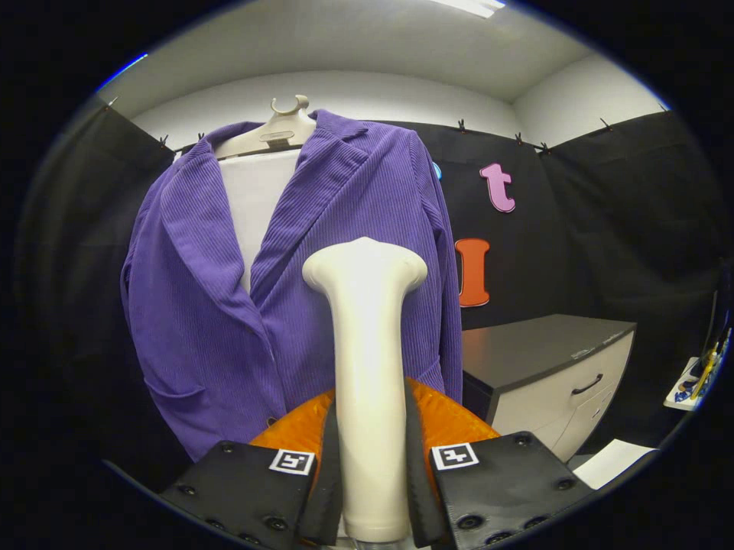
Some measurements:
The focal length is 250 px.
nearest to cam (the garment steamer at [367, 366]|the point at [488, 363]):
The garment steamer at [367, 366].
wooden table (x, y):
Wooden table not visible.
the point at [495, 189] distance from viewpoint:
0.989 metres.
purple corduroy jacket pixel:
[306, 226]
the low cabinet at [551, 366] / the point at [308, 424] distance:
0.388 metres.
